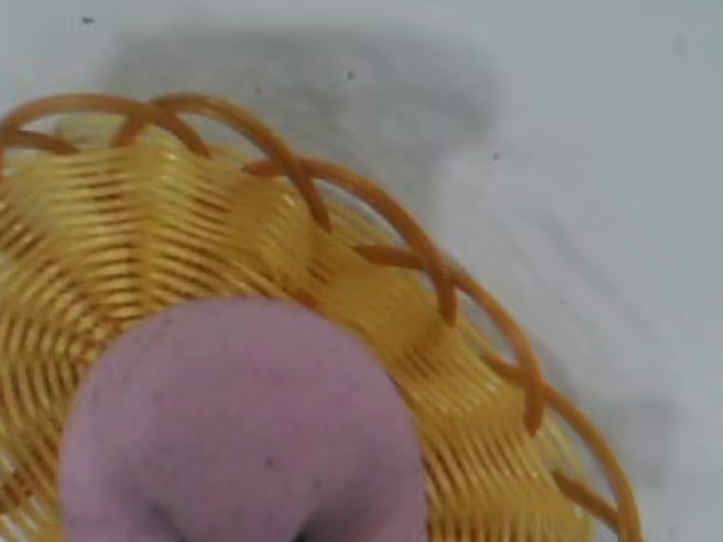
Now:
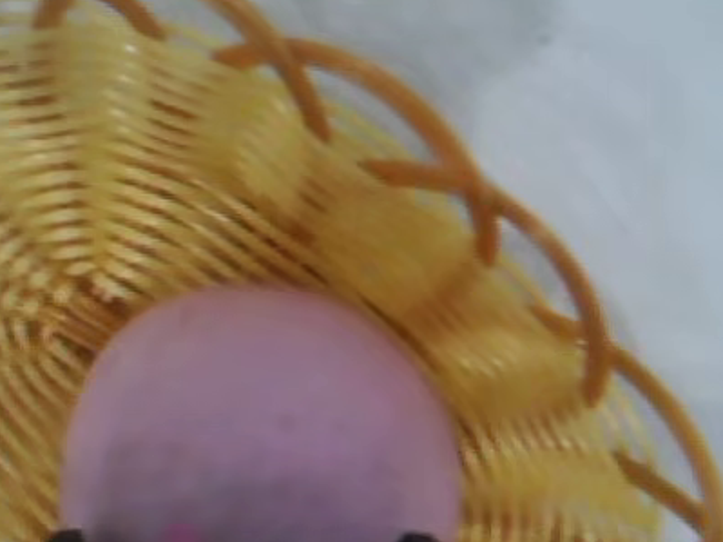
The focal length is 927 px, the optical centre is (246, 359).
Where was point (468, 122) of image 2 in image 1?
[434, 213]
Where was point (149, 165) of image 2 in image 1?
[190, 246]
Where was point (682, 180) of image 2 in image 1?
[602, 259]
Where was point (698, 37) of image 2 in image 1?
[609, 150]
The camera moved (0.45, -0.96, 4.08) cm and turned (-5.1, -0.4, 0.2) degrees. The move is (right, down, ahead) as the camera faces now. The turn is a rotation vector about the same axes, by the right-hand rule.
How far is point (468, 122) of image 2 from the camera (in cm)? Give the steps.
Match in image 1: (434, 213)
Lens distortion: small
With the camera's turn undone = (434, 213) rotated by (5.1, 0.4, -0.2) degrees = (444, 126)
Disparity in x = 444 − 468 = -24 px
Pixels from centre = 444 − 246 = 198 px
Depth = (focal length × move right − pixels from centre × move ahead) ÷ disparity = (927 × 0.45 − 198 × 4.08) ÷ (-24) = (417.15 − 807.84) ÷ (-24) = -390.69 ÷ (-24) = 16.3 cm
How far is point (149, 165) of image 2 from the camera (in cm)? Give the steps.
Match in image 1: (190, 246)
Lens distortion: small
With the camera's turn undone = (190, 246) rotated by (5.1, 0.4, -0.2) degrees = (195, 161)
Disparity in x = 195 − 149 = 46 px
Pixels from centre = 195 − 246 = -51 px
Depth = (focal length × move right − pixels from centre × move ahead) ÷ disparity = (927 × 0.45 − (-51) × 4.08) ÷ 46 = (417.15 − (-208.08)) ÷ 46 = 625.23 ÷ 46 = 13.6 cm
